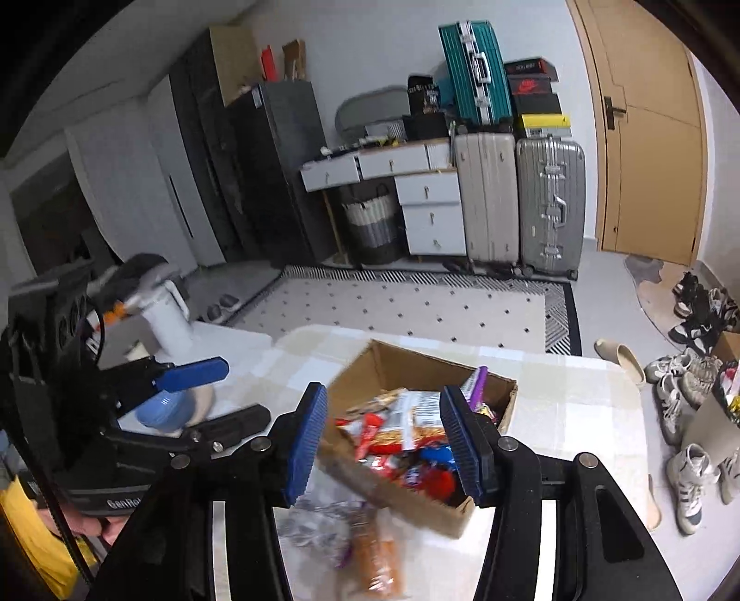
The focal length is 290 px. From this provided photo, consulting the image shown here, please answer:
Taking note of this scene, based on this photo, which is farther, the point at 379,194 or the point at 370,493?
the point at 379,194

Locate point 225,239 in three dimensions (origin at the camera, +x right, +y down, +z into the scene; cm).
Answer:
(-169.9, -85.8, 263.8)

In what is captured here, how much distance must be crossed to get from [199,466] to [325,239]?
223.4 cm

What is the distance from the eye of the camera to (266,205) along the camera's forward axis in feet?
6.66

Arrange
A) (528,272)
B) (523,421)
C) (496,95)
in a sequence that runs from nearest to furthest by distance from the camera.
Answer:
1. (523,421)
2. (496,95)
3. (528,272)

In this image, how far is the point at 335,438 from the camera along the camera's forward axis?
0.36 m

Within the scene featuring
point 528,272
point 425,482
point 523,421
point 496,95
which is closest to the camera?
point 425,482

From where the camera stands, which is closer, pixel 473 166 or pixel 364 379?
pixel 364 379

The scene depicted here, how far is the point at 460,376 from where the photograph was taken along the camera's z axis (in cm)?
33.5

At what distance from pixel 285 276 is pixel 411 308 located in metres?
1.27

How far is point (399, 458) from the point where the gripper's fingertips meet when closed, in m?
0.19

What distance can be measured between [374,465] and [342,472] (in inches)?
2.06

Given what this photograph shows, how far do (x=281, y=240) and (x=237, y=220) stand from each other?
66.0 centimetres

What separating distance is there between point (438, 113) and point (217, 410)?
1.77 metres

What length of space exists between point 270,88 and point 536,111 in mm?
1769

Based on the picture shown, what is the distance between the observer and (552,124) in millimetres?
1137

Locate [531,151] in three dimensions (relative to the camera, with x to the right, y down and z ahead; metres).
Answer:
(0.819, -0.927, 1.208)

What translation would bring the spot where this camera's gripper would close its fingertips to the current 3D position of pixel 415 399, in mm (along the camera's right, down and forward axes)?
(35, 51, 172)

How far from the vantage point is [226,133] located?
5.710ft

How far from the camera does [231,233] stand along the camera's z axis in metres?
2.53

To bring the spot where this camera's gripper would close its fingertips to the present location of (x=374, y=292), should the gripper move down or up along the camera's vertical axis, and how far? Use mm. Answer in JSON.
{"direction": "up", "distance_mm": 208}

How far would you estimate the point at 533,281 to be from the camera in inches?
62.42

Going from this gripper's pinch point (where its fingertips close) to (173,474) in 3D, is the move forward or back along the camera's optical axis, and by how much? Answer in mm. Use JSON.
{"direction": "back", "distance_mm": 74}

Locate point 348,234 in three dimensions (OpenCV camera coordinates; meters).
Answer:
(-0.261, -0.638, 2.066)

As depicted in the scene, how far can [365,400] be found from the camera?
1.380 feet

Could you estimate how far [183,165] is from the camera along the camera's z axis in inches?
85.58
